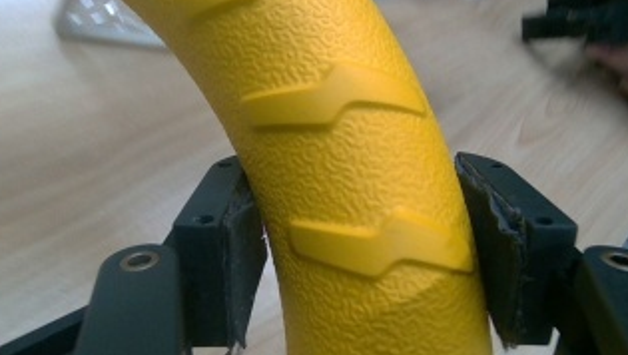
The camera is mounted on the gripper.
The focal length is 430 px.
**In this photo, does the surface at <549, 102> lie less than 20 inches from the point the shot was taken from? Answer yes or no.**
yes

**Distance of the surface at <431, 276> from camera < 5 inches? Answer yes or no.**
yes

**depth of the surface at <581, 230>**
11.6 inches

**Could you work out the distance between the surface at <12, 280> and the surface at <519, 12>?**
18.5 inches

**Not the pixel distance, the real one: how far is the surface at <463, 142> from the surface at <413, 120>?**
9.9 inches

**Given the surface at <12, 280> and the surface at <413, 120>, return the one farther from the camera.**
the surface at <12, 280>

